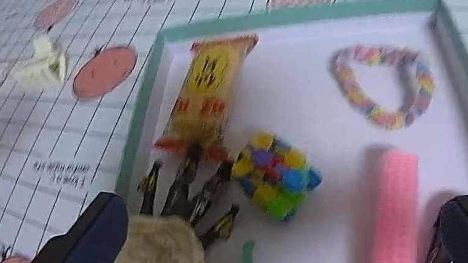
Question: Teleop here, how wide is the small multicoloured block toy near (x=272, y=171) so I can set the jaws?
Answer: 0.044 m wide.

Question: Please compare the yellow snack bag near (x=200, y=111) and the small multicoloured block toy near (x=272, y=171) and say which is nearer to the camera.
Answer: The small multicoloured block toy is closer to the camera.

